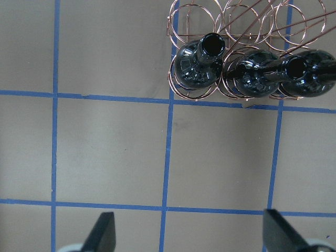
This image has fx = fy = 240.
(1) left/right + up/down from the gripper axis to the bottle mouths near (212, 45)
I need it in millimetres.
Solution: right by 35 / up by 137
